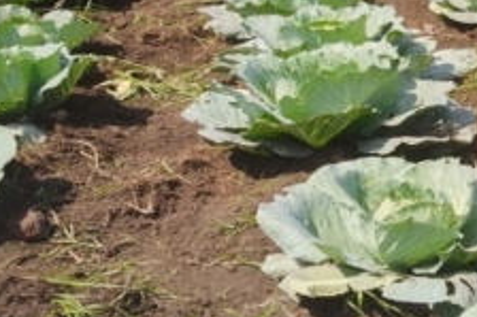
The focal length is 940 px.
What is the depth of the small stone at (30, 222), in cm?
309.2
